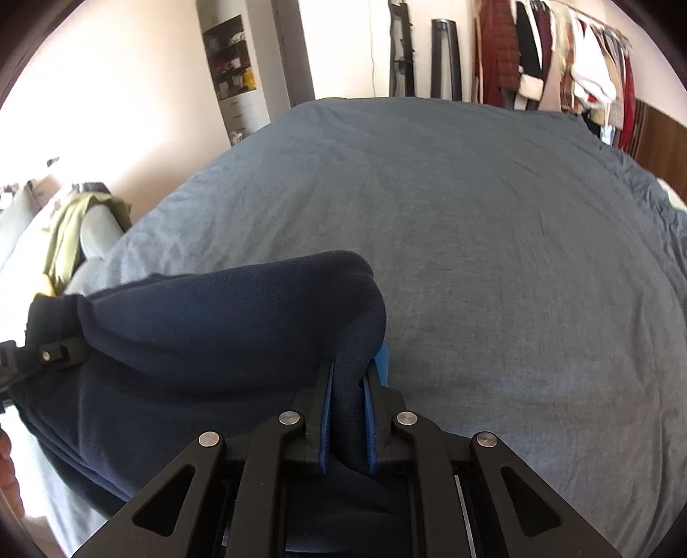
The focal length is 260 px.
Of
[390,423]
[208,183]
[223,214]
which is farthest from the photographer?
[208,183]

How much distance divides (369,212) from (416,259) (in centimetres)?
12.2

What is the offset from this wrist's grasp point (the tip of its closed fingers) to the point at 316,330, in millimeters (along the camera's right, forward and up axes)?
(-17, 3, 19)

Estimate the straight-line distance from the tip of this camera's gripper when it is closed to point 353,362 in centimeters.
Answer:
2.0

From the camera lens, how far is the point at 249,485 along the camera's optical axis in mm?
49

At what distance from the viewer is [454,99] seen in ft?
3.744

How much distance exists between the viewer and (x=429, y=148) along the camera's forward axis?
541 millimetres

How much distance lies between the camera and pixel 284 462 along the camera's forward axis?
2.48 inches

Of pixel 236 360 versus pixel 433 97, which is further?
pixel 433 97

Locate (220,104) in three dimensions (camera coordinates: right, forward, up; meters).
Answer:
(-1.721, 2.583, 2.582)

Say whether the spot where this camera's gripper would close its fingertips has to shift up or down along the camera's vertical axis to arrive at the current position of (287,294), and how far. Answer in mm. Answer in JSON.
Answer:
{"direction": "up", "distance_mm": 37}

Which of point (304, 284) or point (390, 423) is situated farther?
point (304, 284)

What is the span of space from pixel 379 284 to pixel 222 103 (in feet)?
12.592

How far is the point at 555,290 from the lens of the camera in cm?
25.9

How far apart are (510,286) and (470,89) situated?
59.41 inches

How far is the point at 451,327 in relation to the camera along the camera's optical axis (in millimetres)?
250

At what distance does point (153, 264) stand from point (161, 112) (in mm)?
1887

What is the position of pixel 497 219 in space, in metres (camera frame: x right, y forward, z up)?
(0.228, 0.351, 0.117)

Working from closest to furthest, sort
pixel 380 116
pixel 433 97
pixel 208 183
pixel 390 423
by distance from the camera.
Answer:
pixel 390 423
pixel 208 183
pixel 380 116
pixel 433 97

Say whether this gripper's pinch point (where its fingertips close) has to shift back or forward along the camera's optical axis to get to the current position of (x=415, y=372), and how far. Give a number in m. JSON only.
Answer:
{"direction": "forward", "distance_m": 0.099}

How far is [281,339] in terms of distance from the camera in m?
0.134

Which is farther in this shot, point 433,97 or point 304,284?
point 433,97

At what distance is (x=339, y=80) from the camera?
132.0 cm

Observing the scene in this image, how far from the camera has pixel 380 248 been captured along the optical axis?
333 millimetres

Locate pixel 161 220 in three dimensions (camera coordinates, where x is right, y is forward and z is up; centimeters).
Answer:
(-43.2, 48.7, 17.3)

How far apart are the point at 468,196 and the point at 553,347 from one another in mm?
285

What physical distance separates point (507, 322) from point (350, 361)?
213 mm
